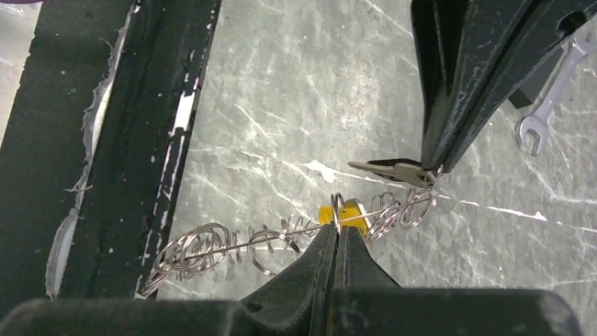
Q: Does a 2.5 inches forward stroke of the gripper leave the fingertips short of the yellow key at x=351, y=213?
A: Yep
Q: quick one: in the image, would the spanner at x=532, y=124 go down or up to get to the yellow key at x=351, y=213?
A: Down
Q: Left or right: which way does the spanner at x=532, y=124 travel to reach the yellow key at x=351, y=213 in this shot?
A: Left
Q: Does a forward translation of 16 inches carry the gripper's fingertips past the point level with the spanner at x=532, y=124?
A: Yep
